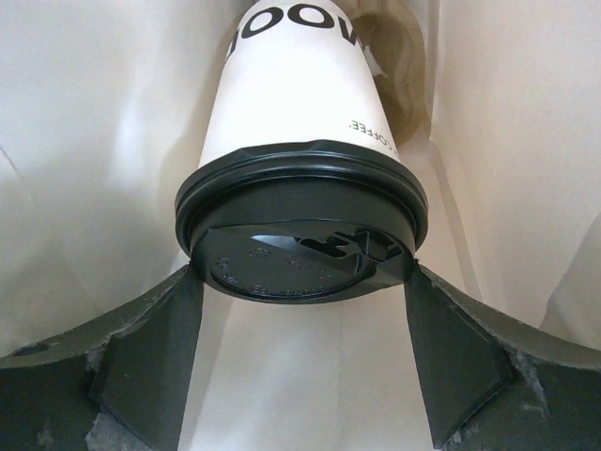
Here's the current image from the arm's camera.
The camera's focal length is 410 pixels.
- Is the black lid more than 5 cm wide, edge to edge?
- Yes
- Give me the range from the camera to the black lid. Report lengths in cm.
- 11.1 cm
